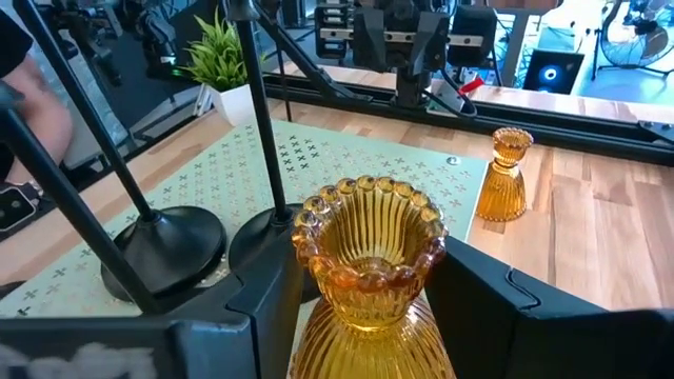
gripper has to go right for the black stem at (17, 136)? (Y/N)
N
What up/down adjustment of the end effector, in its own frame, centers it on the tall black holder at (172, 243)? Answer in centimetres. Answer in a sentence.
In gripper coordinates, the vertical correction needed to align with the tall black holder at (172, 243) is 4 centimetres down.
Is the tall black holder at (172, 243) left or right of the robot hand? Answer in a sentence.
The tall black holder at (172, 243) is positioned to the gripper's left.
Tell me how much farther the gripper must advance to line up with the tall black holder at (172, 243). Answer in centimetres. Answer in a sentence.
Only counting the approach direction, the tall black holder at (172, 243) is forward of the fingertip plane by 7 centimetres.
